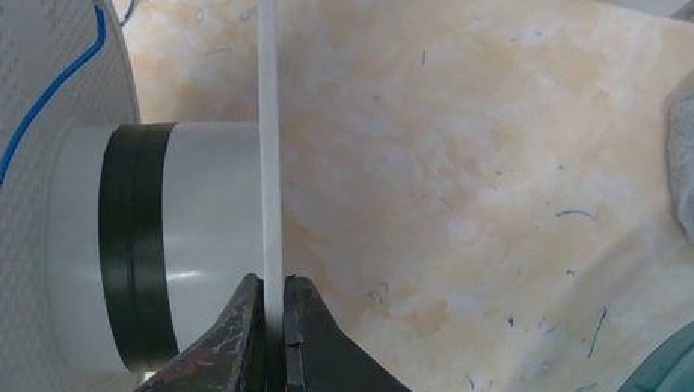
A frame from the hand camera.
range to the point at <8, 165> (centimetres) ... 16.0
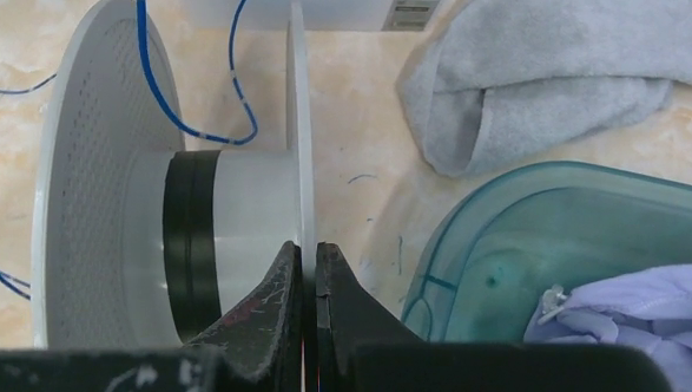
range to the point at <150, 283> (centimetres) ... 17.0
